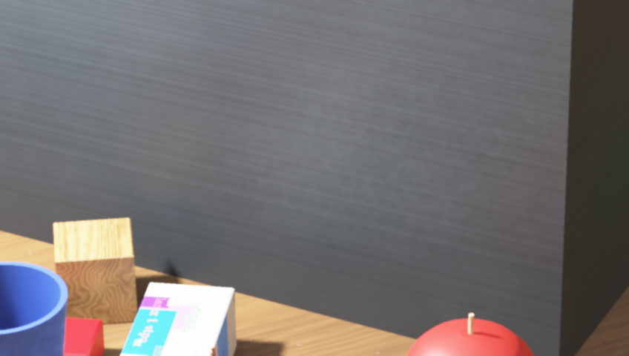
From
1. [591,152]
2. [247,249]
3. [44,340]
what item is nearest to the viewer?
[44,340]

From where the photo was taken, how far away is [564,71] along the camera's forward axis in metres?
1.155

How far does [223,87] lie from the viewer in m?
1.256

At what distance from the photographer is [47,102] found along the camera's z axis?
131.8 centimetres

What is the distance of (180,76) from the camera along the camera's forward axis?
1.267m

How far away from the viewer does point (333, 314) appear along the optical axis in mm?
1289

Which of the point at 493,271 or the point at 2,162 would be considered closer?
the point at 493,271

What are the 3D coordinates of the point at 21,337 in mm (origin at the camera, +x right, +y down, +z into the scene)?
(-136, 74, 1124)

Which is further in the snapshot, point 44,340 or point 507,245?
point 507,245

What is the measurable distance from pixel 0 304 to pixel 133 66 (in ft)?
0.540

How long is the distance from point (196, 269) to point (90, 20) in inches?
5.88

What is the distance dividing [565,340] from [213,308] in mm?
180

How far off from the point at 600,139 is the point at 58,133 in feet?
0.993

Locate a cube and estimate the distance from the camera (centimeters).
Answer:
[97, 269], 127.1 centimeters

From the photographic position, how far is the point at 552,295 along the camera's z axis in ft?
3.990

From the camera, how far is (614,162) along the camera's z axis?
1245 mm

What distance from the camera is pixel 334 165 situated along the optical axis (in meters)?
1.245

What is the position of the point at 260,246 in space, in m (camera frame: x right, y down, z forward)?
(-0.029, 0.037, 1.292)
